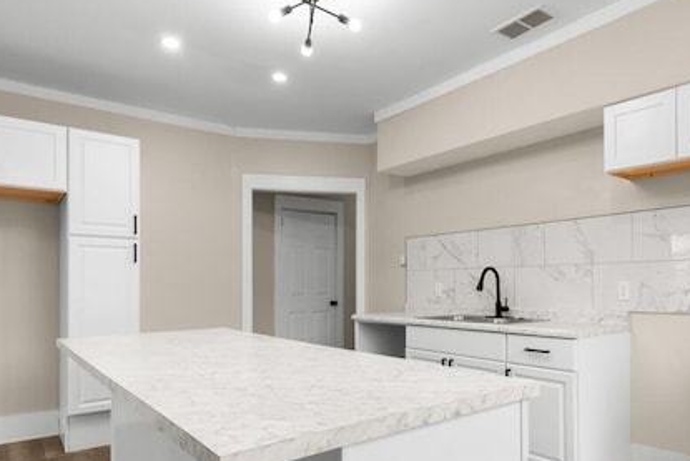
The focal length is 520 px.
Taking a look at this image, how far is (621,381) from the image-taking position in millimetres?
2750

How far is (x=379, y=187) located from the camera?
194 inches

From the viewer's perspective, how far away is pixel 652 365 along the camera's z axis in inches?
107

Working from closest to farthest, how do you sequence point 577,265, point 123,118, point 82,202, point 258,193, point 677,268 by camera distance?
point 677,268
point 577,265
point 82,202
point 123,118
point 258,193

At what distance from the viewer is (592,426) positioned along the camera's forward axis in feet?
8.22

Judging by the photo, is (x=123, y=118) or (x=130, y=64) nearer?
(x=130, y=64)

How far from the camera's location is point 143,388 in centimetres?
123

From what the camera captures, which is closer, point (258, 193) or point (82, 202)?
point (82, 202)

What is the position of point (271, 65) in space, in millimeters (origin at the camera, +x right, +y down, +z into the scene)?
(-471, -1081, 3635)

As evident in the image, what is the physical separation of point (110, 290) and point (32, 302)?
0.66m

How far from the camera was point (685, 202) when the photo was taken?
2650mm

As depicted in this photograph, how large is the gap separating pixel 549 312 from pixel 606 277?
449mm

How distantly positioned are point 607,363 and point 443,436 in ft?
6.80

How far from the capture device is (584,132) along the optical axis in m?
3.17

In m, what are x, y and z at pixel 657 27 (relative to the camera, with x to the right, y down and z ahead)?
(1.54, -0.99, 2.52)

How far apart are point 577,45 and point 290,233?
3.64 metres

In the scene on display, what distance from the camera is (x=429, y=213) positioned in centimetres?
435

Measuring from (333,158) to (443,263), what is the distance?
5.28 ft

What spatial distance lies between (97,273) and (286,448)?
335cm

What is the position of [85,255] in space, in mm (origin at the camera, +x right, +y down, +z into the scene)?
(-1755, 187, 3720)

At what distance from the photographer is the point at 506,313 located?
3500mm

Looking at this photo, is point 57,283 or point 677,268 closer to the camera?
point 677,268

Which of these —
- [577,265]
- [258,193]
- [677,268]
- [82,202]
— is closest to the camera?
[677,268]
